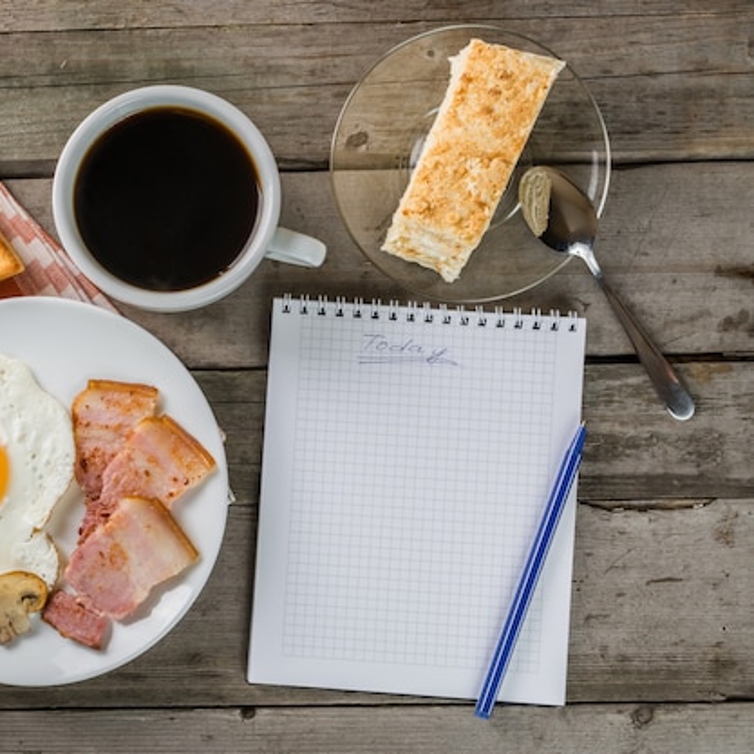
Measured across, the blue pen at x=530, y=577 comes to 7mm.
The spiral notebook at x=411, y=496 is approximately 155mm in width.
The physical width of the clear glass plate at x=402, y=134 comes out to 133mm.
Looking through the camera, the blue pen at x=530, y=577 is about 732mm away.
